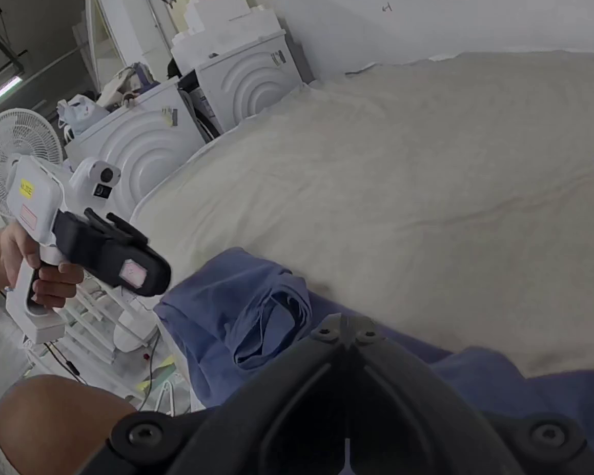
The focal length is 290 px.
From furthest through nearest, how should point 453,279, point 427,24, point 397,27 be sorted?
point 397,27, point 427,24, point 453,279

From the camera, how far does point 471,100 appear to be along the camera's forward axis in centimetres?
44.7

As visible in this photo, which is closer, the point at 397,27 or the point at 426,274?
the point at 426,274

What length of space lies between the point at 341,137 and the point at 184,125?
2.826 feet

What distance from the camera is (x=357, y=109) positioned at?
669 mm

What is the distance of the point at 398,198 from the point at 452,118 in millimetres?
230

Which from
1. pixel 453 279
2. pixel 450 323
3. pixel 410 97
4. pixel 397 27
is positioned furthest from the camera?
pixel 397 27

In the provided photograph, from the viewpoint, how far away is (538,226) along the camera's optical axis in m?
0.210

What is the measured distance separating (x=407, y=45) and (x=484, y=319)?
47.99 inches

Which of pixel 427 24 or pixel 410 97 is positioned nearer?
pixel 410 97

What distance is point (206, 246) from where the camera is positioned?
1.596 ft

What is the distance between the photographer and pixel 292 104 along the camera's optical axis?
1022 millimetres

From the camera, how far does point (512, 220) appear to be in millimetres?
232

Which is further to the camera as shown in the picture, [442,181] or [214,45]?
[214,45]

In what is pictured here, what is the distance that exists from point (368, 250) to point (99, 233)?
0.265 meters

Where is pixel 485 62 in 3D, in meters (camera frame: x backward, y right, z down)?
(-0.582, 0.509, -0.473)

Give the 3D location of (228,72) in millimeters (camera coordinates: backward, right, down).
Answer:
(-1189, -343, -742)

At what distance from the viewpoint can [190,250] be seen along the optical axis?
504mm

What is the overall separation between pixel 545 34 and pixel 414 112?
2.271ft

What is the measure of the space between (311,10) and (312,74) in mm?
389

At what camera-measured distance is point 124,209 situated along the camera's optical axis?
3.566 ft

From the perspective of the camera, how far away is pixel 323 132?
637 mm

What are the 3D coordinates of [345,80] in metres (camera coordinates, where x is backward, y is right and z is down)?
(-0.994, 0.172, -0.597)
